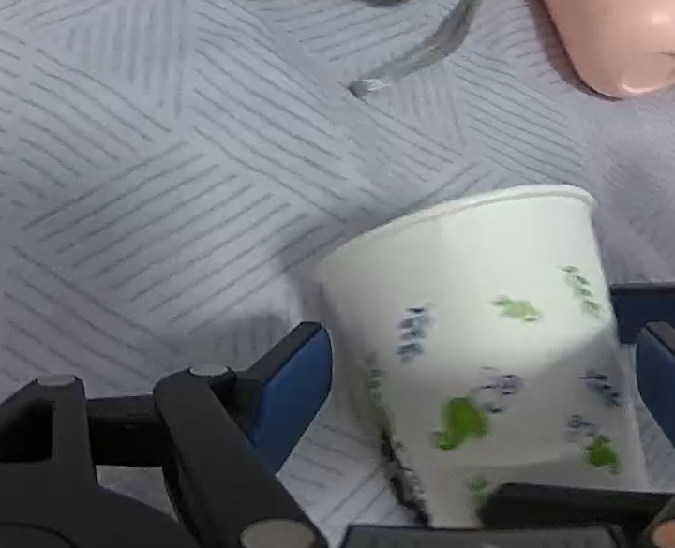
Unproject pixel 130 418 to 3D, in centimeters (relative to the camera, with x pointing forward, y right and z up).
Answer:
(10.1, -3.1, -2.2)

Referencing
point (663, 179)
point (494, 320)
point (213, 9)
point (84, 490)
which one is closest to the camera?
point (84, 490)

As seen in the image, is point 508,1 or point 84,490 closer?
point 84,490

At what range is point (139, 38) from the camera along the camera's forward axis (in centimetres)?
20.5

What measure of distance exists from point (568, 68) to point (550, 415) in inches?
7.43

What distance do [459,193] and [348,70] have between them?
57 millimetres

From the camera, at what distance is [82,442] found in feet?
0.287

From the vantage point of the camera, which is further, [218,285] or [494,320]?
[218,285]

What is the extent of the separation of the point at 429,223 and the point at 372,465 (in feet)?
0.225

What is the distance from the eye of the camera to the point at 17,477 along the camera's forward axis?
74mm

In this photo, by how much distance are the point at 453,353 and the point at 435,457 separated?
2.4 centimetres

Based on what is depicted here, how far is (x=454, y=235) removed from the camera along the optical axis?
0.147 meters

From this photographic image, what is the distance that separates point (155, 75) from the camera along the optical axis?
0.664 feet

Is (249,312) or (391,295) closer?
(391,295)

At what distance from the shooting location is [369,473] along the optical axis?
0.577 ft

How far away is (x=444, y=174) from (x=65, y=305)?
0.420 ft

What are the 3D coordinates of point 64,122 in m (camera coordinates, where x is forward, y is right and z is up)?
(0.185, -0.079, 0.040)

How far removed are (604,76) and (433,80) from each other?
7.5 centimetres

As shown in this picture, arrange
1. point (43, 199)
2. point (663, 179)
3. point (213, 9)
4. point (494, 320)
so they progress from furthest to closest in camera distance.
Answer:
1. point (663, 179)
2. point (213, 9)
3. point (43, 199)
4. point (494, 320)

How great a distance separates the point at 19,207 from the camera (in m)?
0.171

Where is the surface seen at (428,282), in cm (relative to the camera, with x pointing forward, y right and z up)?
(14.8, 1.9, -0.2)

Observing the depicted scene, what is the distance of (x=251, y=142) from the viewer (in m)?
0.205

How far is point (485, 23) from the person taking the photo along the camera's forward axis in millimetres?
271
